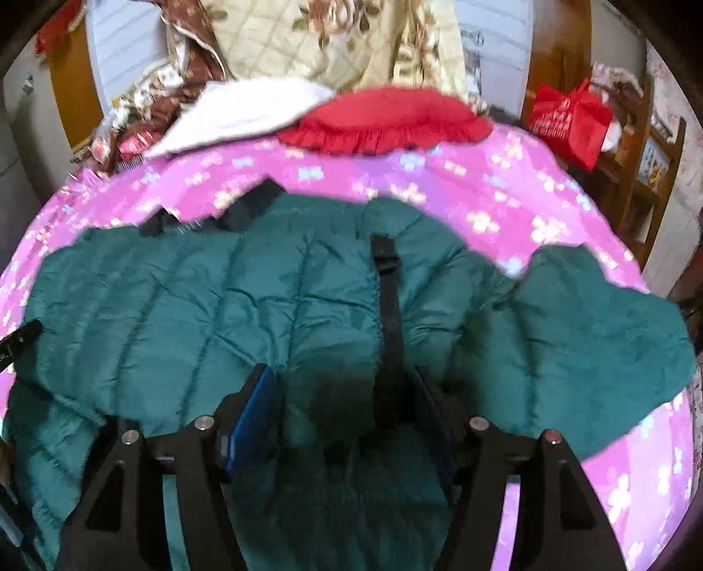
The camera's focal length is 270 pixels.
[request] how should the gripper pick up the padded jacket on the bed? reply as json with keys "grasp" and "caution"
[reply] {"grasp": "pinch a fold of the fabric and lift slowly", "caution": "it's soft and floppy, so avoid snagging the strap or dragging the bedding along"}
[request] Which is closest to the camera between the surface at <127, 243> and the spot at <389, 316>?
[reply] The spot at <389, 316>
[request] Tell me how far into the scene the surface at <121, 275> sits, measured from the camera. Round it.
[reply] 6 inches
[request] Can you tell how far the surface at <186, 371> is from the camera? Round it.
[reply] 5 inches
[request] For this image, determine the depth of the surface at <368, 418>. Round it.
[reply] 4 inches
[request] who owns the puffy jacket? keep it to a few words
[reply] can't tell from the photo
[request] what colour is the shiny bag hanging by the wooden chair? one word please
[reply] red
